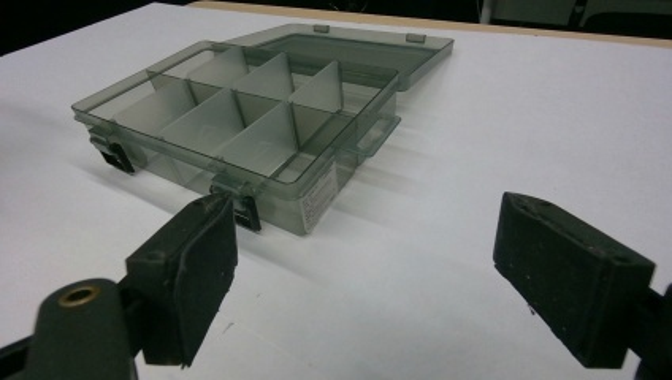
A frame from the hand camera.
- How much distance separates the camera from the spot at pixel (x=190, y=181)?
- 8.5in.
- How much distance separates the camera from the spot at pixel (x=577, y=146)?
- 9.0in.
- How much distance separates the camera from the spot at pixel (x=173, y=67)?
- 11.7in.
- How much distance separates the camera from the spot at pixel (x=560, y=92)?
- 10.9in.
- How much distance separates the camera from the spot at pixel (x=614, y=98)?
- 10.4in.
